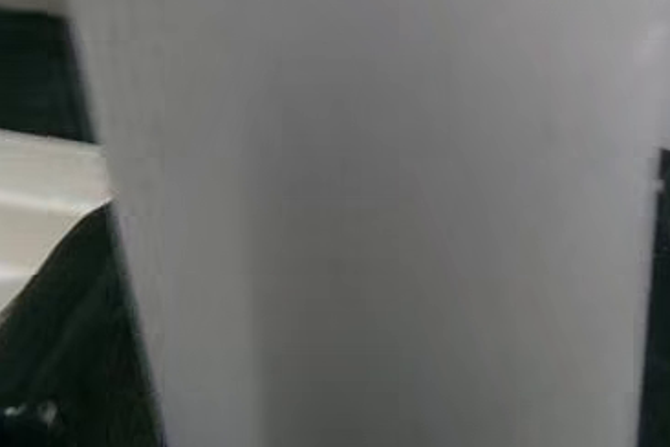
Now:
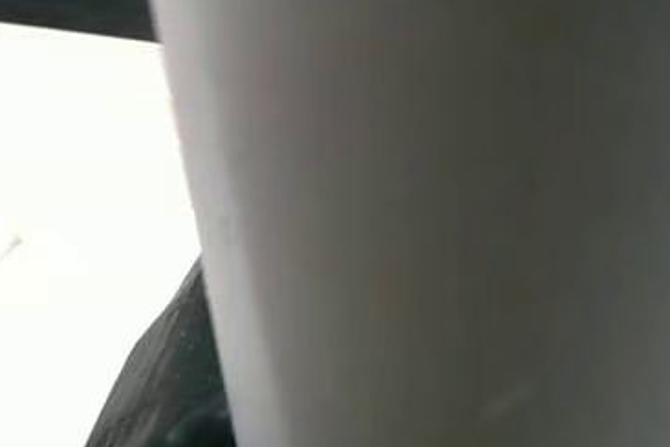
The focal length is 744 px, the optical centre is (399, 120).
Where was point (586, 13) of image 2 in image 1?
out of view
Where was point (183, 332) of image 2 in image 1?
on the gripper
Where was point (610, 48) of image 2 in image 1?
out of view
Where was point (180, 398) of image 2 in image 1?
on the gripper
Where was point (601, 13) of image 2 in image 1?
out of view
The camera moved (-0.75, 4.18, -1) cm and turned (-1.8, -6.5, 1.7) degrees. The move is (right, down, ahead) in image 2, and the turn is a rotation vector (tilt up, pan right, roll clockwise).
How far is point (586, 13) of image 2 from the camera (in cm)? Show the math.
Same point in image 1: out of view, so can't triangulate
Depth ≈ 4.3 cm
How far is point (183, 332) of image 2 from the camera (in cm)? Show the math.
Same point in image 1: it moves with the camera, so can't triangulate
Depth ≈ 6.6 cm
